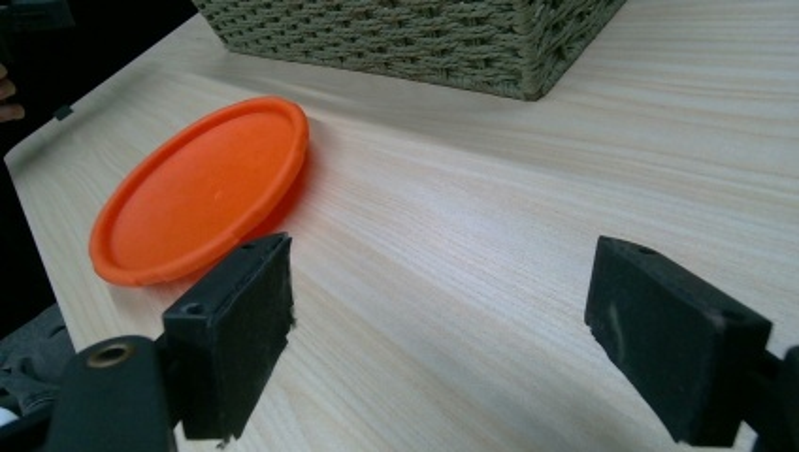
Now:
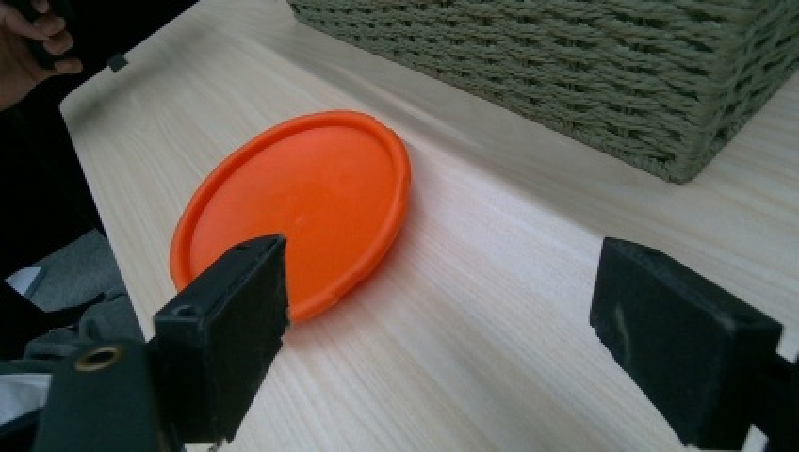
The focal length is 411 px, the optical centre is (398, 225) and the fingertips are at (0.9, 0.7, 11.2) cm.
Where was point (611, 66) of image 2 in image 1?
[452, 4]
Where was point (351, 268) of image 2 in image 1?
[248, 210]
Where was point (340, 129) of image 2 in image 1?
[253, 115]
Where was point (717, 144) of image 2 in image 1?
[560, 64]
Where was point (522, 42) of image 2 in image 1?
[389, 5]
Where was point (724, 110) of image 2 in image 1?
[545, 23]
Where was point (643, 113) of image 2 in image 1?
[488, 41]
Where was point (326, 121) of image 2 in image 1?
[240, 111]
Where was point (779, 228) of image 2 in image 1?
[610, 115]
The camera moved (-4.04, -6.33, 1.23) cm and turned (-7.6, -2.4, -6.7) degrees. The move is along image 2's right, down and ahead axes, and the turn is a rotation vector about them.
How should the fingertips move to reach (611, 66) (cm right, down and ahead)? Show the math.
Match in image 1: (452, 4)
Lens distortion: small
With the camera's turn undone = (452, 4) rotated by (7.6, 2.4, 6.7) degrees = (506, -64)
Disparity in y = -64 - 66 = -130 px
Pixels from centre = -64 - 225 = -289 px
Depth = (focal length · move down - pixels from centre · move ahead) / disparity = (411 · (-6.33) - (-289) · 1.23) / (-130) = (-2601.63 - (-355.47)) / (-130) = -2246.16 / (-130) = 17.3 cm
Right of the camera = (x - centre x) · depth / focal length = (611 - 398) · 17.3 / 411 = 9.0 cm
Down from the camera = (y - centre y) · depth / focal length = (66 - 225) · 17.3 / 411 = -6.7 cm
Offset = (right, down, depth) - fingertips = (9.0, -6.7, 17.3) - (0.9, 0.7, 11.2) = (8.1, -7.4, 6.1) cm
Between the fingers? no
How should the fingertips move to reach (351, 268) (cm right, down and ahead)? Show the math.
Match in image 1: (248, 210)
Lens distortion: small
With the camera's turn undone = (248, 210) rotated by (7.6, 2.4, 6.7) degrees = (271, 139)
Disparity in y = 139 - 268 = -129 px
Pixels from centre = 139 - 225 = -86 px
Depth = (focal length · move down - pixels from centre · move ahead) / disparity = (411 · (-6.33) - (-86) · 1.23) / (-129) = (-2601.63 - (-105.78)) / (-129) = -2495.85 / (-129) = 19.3 cm
Right of the camera = (x - centre x) · depth / focal length = (351 - 398) · 19.3 / 411 = -2.2 cm
Down from the camera = (y - centre y) · depth / focal length = (268 - 225) · 19.3 / 411 = 2.0 cm
Offset = (right, down, depth) - fingertips = (-2.2, 2.0, 19.3) - (0.9, 0.7, 11.2) = (-3.1, 1.3, 8.1) cm
Between the fingers? no
